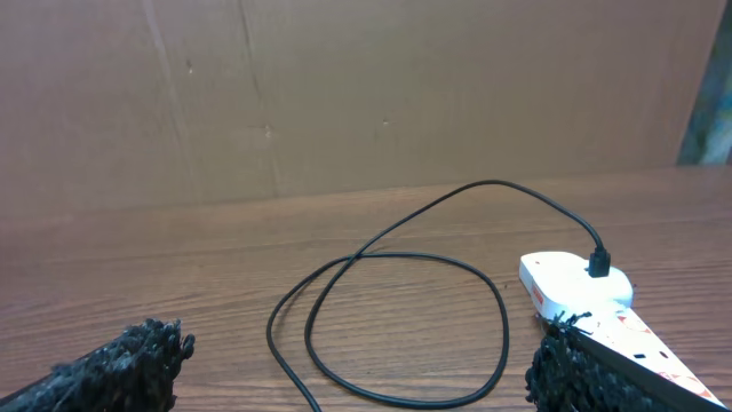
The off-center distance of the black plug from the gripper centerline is one hundred eighty-six millimetres right.
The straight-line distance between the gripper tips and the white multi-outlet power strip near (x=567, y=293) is two hundred fifty-five millimetres.
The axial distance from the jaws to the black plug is one hundred seventy-four millimetres.
